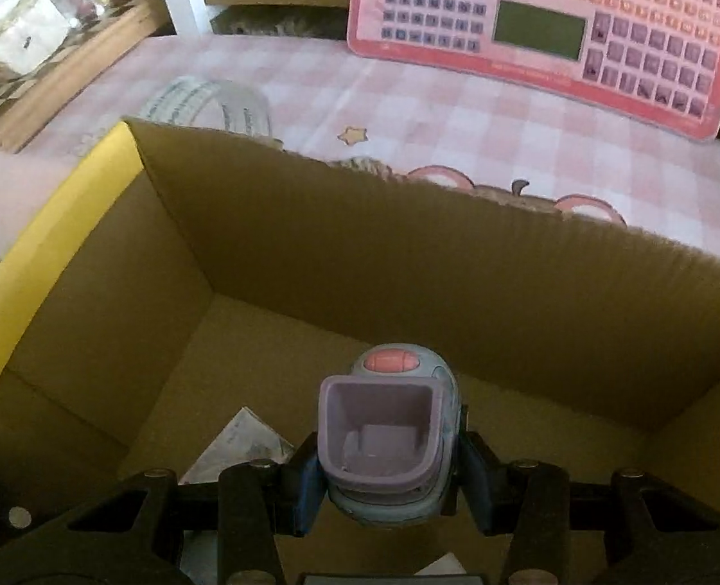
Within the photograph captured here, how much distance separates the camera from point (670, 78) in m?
0.284

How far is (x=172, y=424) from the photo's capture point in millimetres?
216

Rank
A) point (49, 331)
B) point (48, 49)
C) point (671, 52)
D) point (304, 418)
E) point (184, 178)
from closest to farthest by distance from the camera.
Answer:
point (49, 331)
point (184, 178)
point (304, 418)
point (671, 52)
point (48, 49)

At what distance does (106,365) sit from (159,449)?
2.09 inches

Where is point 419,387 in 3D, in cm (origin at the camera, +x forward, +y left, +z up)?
(12.2, -1.5, -2.5)

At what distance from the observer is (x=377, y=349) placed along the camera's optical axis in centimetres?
14.2

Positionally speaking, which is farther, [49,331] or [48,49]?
[48,49]

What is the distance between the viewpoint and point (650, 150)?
0.965ft

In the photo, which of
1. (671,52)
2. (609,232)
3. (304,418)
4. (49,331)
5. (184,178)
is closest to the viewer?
(609,232)

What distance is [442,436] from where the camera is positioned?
119mm

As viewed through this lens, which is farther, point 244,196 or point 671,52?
point 671,52

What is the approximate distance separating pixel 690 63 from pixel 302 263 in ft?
1.075

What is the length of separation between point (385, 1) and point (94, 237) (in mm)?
312

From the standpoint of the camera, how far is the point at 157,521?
0.069 m

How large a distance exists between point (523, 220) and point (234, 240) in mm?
120

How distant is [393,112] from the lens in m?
0.331

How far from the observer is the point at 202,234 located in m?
0.202

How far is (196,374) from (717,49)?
0.418 metres

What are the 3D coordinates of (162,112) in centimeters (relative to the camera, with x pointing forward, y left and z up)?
(22.8, 10.5, 9.7)

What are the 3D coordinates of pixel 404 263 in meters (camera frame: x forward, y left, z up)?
(0.159, -0.015, 0.010)

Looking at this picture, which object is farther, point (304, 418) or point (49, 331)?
point (304, 418)

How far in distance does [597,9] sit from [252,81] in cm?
28.5

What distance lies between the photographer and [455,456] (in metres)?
0.122
